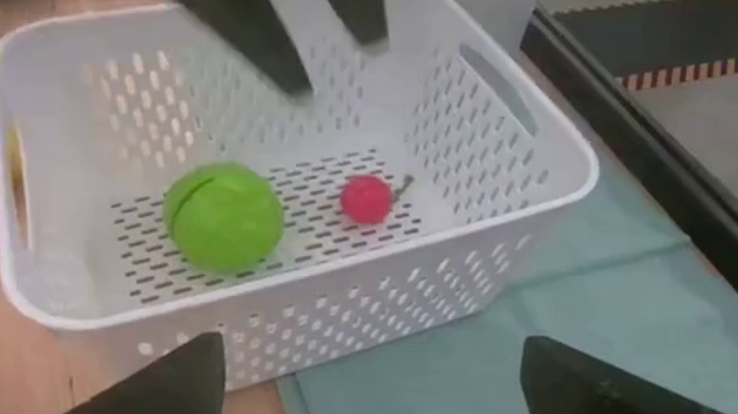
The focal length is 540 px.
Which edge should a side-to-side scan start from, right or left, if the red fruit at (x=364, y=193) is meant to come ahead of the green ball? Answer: right
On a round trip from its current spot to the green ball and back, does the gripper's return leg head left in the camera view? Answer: no
